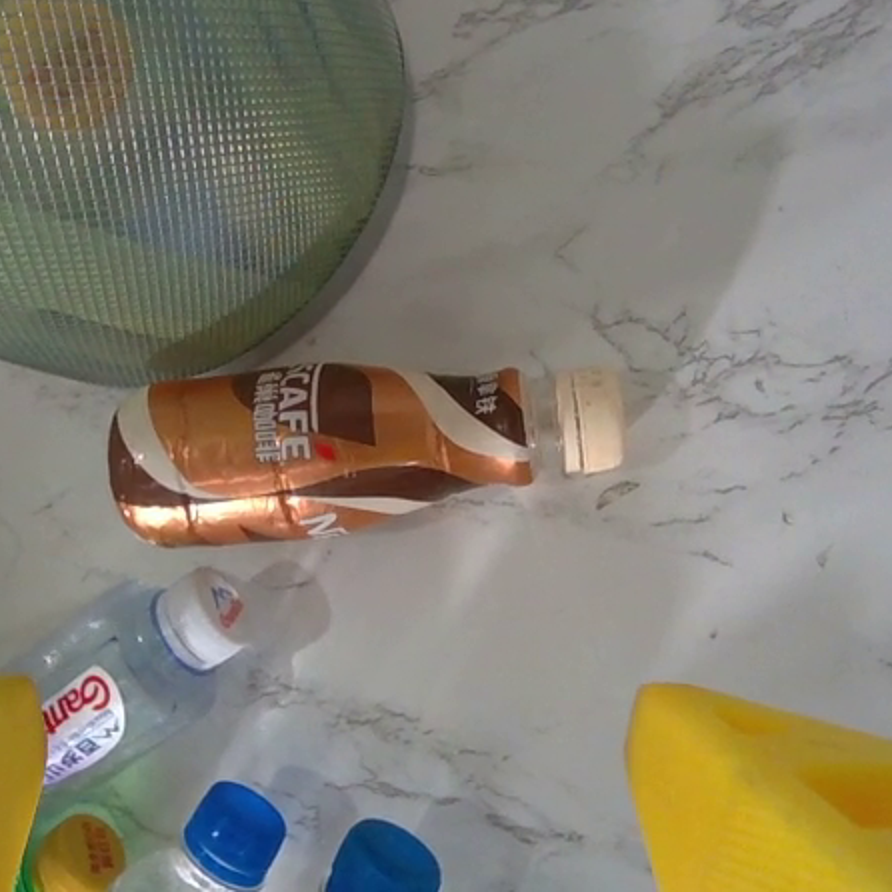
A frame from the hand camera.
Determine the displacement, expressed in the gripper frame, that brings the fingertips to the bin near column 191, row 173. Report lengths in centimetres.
4.0cm left / 4.4cm up / 15.0cm forward
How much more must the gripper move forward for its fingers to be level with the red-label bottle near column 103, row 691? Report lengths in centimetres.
Approx. 12.7cm
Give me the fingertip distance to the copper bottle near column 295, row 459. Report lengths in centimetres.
Approx. 15.1cm
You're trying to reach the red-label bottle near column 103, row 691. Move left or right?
Left
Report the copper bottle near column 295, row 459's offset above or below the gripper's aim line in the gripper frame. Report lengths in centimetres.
4.0cm down
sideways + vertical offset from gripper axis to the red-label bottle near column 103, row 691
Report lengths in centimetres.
7.7cm left / 11.7cm down
